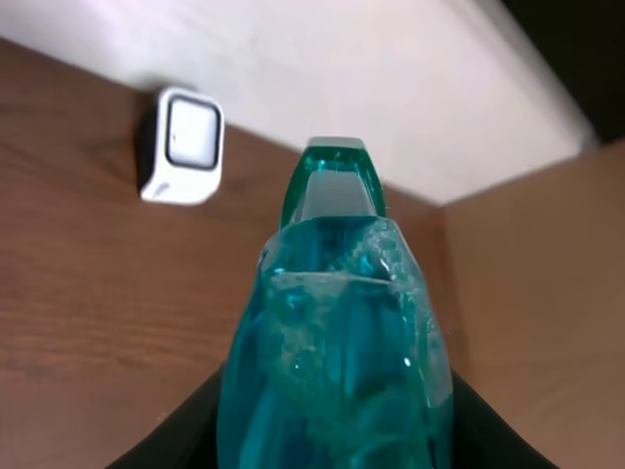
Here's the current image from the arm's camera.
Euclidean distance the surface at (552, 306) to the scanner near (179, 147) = 81.9 cm.
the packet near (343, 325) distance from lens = 7.1 cm.
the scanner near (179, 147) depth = 49.9 cm.
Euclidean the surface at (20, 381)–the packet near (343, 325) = 43.4 cm.
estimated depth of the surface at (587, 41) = 55.4 cm.
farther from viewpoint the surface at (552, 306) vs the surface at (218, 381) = The surface at (552, 306).
